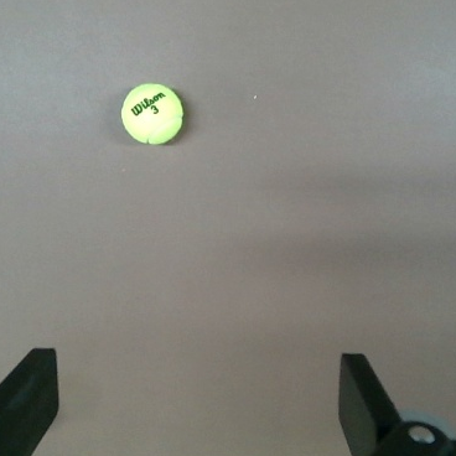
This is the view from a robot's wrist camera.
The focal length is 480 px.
- Along the approach direction, how far must the gripper still advance to reach the ball? No need to be exact. Spell it out.
- Thirty-seven centimetres.
- Is the ball to the gripper's left or to its right?
- Left.
- My hand camera: how far up or down to the ball from my aim? No need to be exact. Spell it out.
- Twelve centimetres up.
